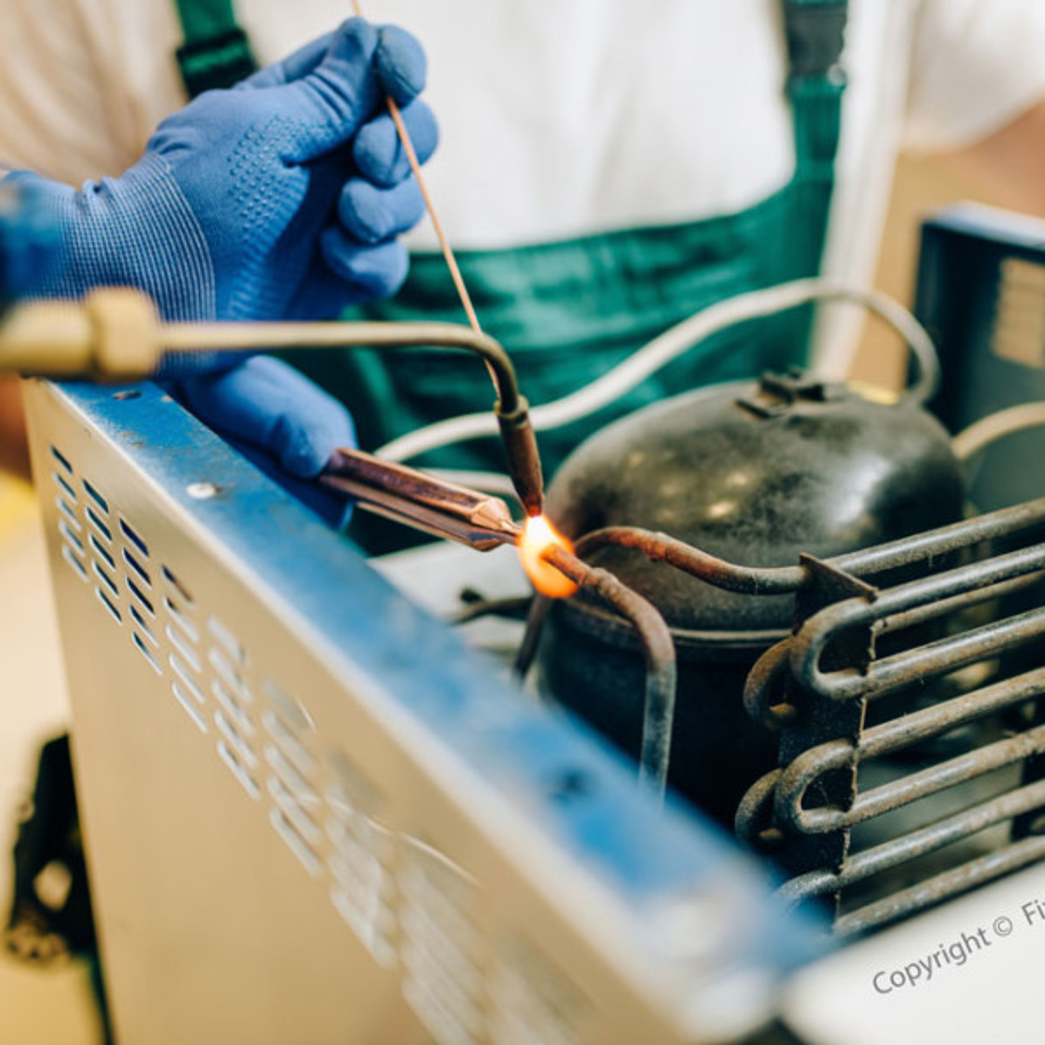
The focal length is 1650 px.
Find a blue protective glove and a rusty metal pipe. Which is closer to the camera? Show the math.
Blue protective glove: pixel (262, 190), depth: about 70.4 cm
Rusty metal pipe: pixel (652, 655), depth: about 59.7 cm
Compare the depths: 59.7 < 70.4
Closer to the camera: rusty metal pipe
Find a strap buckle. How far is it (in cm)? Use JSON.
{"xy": [215, 61], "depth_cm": 94.5}
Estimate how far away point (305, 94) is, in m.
0.721
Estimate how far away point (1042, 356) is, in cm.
93.5
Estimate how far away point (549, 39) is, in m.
1.053
